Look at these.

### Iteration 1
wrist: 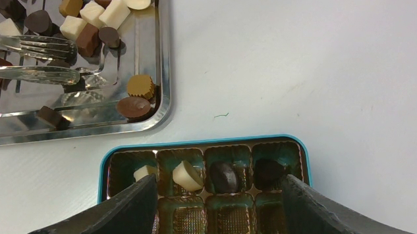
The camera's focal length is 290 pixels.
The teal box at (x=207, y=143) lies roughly 11cm from the fingertips.

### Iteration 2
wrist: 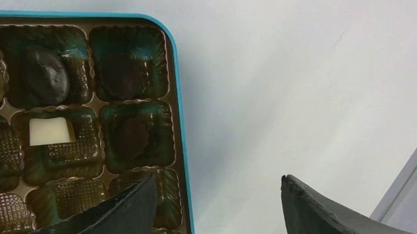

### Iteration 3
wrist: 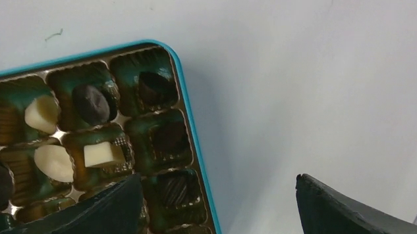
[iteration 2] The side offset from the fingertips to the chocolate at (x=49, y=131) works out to 10cm left.
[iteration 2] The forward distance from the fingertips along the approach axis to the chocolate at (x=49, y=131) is 3cm.
